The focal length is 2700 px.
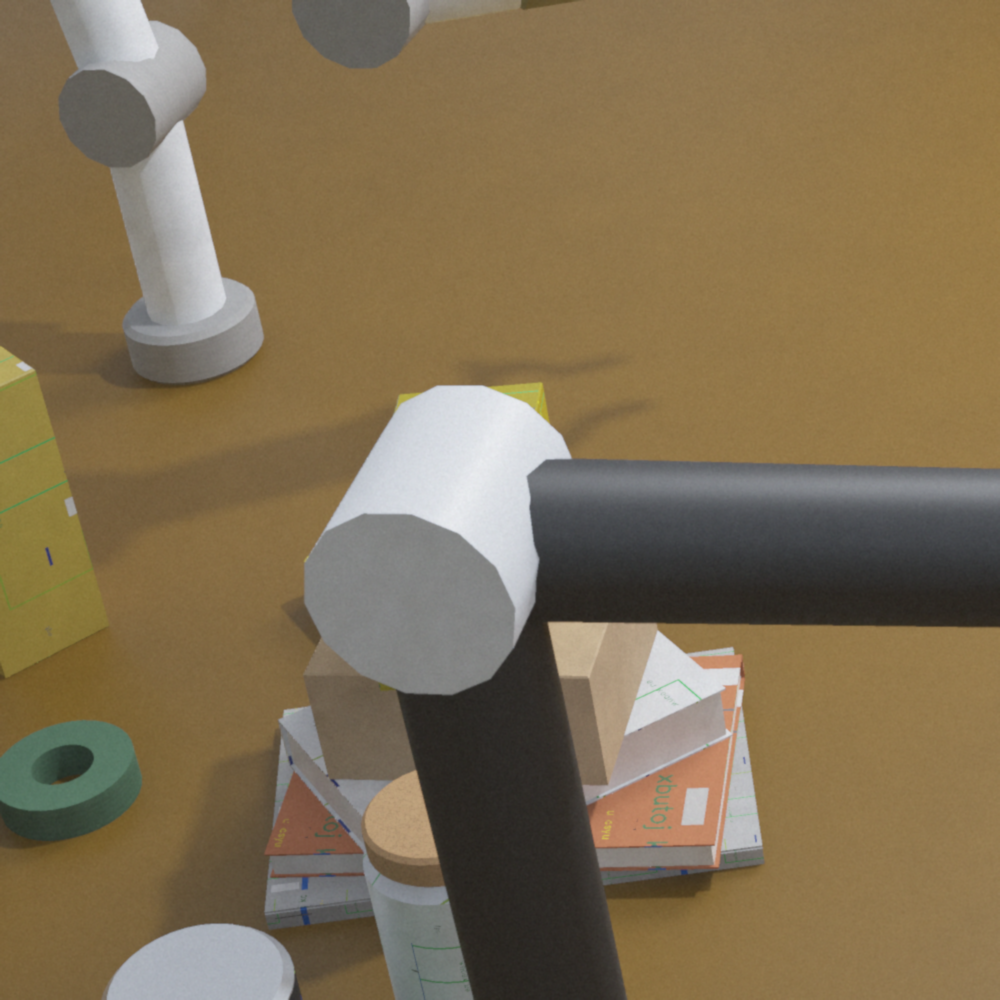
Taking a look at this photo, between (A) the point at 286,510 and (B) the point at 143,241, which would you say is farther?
(B) the point at 143,241

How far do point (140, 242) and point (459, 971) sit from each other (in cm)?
71.0

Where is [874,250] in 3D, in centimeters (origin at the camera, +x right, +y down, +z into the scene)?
(23.5, -15.7, 169.3)

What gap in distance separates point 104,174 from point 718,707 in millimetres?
905

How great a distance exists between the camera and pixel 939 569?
28.02 inches

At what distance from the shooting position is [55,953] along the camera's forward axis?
4.076 ft

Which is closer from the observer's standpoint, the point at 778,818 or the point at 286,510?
the point at 778,818

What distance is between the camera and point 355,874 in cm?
123.8

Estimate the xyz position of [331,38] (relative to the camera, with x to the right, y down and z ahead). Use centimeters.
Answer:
(-8.5, -23.2, 135.9)

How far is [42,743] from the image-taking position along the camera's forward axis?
1353 mm

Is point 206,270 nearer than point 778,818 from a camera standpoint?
No

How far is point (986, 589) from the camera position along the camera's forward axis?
0.716 metres

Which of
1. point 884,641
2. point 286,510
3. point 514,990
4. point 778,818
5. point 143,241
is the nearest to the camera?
point 514,990

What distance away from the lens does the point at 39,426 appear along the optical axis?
1399mm

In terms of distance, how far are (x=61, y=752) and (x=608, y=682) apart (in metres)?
0.312

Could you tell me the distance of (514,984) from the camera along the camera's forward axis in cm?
76.1

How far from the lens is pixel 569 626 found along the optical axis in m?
1.199

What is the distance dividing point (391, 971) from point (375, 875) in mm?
51

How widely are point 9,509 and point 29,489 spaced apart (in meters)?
0.015

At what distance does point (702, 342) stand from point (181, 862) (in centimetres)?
51.6

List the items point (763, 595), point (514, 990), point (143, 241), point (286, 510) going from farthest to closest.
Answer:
1. point (143, 241)
2. point (286, 510)
3. point (514, 990)
4. point (763, 595)

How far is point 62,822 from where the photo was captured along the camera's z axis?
1309mm

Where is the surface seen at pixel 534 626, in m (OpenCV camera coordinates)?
(0.009, 0.033, 0.710)
